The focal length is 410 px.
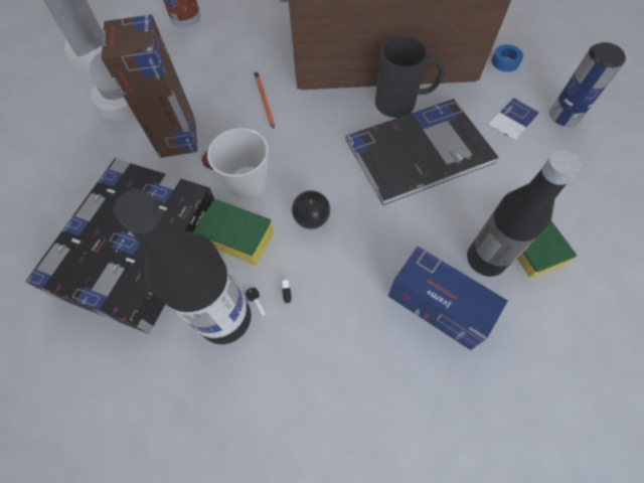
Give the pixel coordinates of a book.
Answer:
(420, 151)

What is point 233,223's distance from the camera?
0.605 meters

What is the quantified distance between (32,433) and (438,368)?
0.525m

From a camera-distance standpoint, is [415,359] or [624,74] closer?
[415,359]

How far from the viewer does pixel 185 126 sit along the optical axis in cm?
65.9

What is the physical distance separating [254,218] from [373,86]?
367mm

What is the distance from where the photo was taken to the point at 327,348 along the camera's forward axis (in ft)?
1.844

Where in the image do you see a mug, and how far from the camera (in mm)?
[403,79], 667 mm

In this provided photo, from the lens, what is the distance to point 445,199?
0.664 m

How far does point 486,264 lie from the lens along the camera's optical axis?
1.888ft

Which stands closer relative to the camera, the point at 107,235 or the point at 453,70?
the point at 107,235

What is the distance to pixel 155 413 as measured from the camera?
530mm

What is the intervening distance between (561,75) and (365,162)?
1.426 feet

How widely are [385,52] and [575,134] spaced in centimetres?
35.8

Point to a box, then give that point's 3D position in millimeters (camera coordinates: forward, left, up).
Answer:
(149, 84), at (577, 241, 220)

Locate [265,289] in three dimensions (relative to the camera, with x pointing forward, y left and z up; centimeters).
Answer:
(60.2, 8.3, -7.0)

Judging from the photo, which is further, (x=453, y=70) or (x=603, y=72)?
(x=453, y=70)

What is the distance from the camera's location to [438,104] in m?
0.737

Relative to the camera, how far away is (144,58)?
0.542 meters

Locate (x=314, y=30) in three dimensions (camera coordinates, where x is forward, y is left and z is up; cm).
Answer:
(67.0, 1.2, 34.2)
